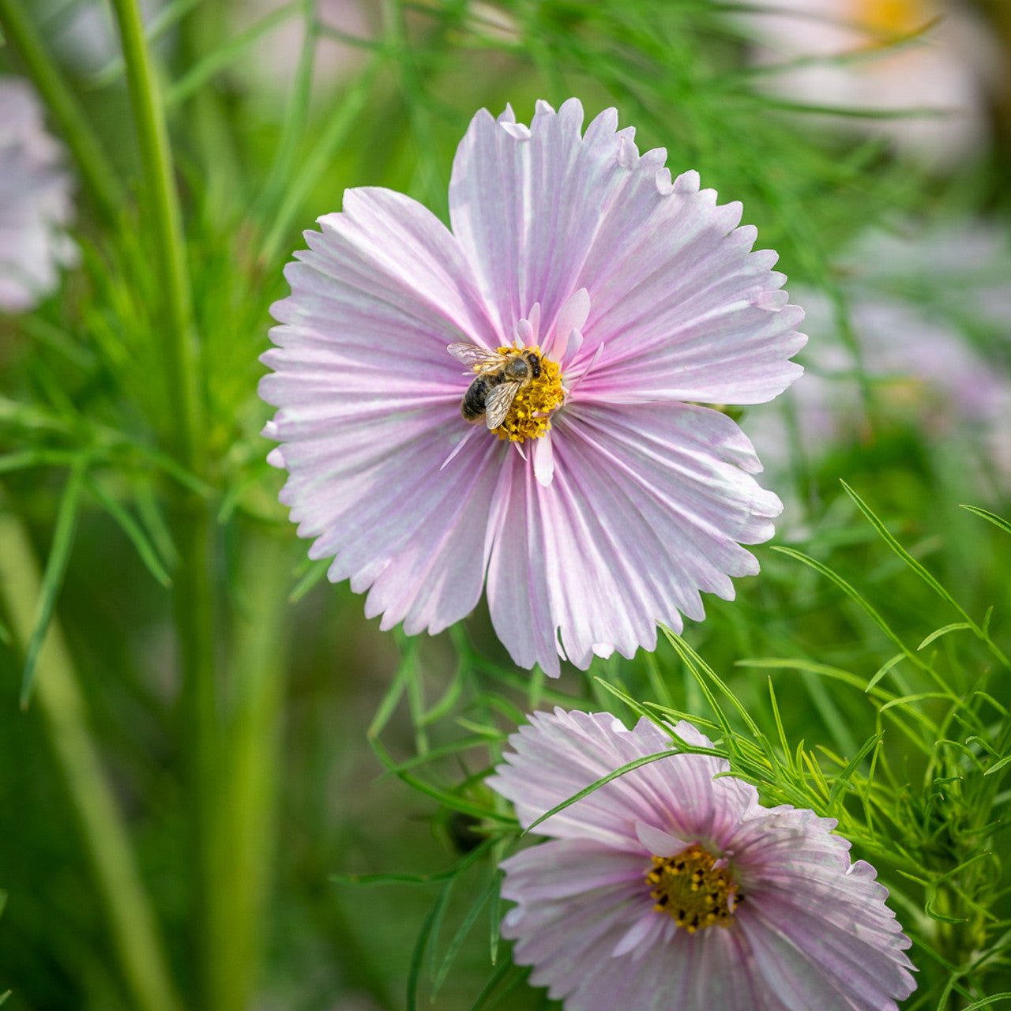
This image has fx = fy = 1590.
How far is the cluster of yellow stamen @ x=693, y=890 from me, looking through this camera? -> Looks like 20.9 cm.
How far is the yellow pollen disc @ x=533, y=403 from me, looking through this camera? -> Looks like 20.8 cm.
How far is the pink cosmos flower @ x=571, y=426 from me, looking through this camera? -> Looks like 21.1 cm.
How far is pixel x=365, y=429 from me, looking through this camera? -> Looks like 20.7 cm.
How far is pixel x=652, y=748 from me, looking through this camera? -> Looks like 19.7 cm.
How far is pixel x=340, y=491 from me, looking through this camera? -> Looks like 20.4 cm.
